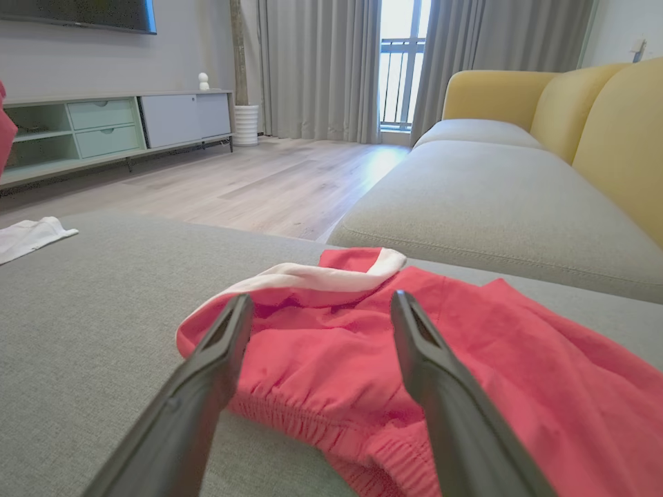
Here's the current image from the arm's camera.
(1) I need to know which of the point at (278, 244) and the waistband at pixel (307, 424) is farther from the camera.
[1] the point at (278, 244)
[2] the waistband at pixel (307, 424)
Solution: 1
(2) I need to know which of the point at (313, 222) and the point at (376, 163) is farther from the camera.
[1] the point at (376, 163)
[2] the point at (313, 222)
Solution: 1
(3) I need to know which of the point at (85, 99) and the point at (472, 54) is farther from the camera.
[1] the point at (85, 99)
[2] the point at (472, 54)
Solution: 2
(4) I need to know which of the point at (96, 20) and the point at (88, 434) is farther from the camera.
[1] the point at (96, 20)
[2] the point at (88, 434)
Solution: 1
